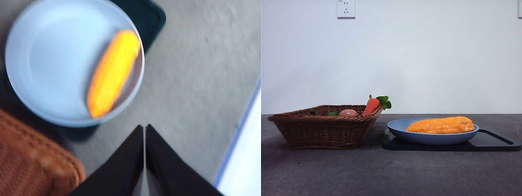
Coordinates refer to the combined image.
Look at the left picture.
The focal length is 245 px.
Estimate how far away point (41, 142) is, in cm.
31.2
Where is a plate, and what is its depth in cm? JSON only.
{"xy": [49, 55], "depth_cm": 39.1}
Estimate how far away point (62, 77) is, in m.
0.39
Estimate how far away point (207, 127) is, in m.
0.43
